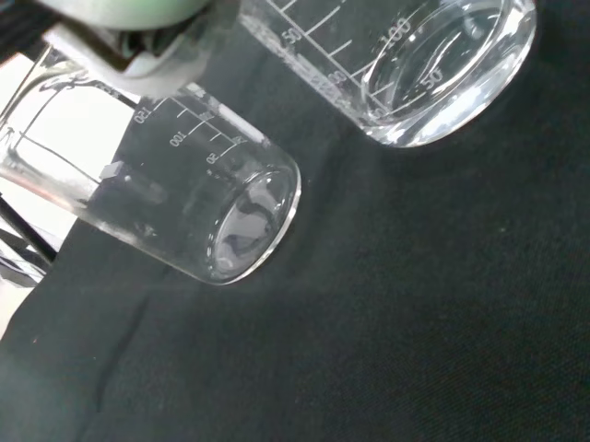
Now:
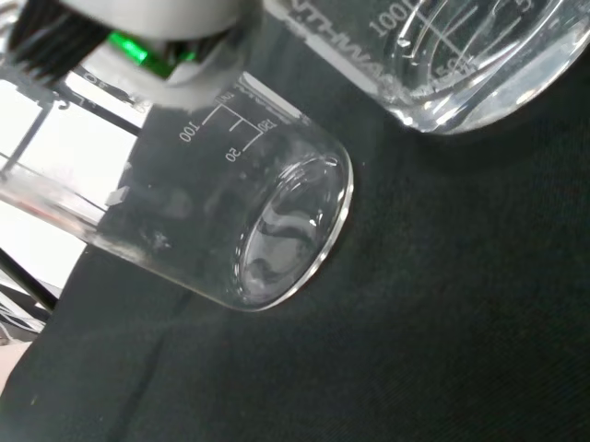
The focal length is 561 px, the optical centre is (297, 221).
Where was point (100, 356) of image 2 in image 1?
[94, 307]
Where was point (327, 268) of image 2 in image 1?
[276, 256]
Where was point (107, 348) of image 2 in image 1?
[101, 301]
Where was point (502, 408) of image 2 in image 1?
[364, 367]
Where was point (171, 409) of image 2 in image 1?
[151, 354]
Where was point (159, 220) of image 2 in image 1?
[148, 212]
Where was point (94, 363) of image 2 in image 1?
[89, 312]
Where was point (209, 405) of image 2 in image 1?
[179, 353]
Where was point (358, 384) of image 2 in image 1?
[283, 345]
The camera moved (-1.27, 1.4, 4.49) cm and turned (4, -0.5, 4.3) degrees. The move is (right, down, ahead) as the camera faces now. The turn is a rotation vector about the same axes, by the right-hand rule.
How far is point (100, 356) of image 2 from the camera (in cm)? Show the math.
Match in image 1: (94, 307)
Lens distortion: small
Without the rotation = (94, 307) rotated by (-4, 0.5, -4.3) degrees = (105, 362)
Disparity in y = 362 − 356 = 6 px, too small to triangulate
Depth ≈ 26.8 cm
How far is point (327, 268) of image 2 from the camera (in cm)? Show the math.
Match in image 1: (276, 256)
Lens distortion: small
Without the rotation = (276, 256) rotated by (-4, 0.5, -4.3) degrees = (285, 297)
Disparity in x = 285 − 327 = -42 px
Pixels from centre = 285 − 297 = -12 px
Depth = (focal length × move right − pixels from centre × move ahead) / disparity = (561 × (-1.27) − (-12) × 4.49) / (-42) = (-712.47 − (-53.88)) / (-42) = -658.59 / (-42) = 15.7 cm
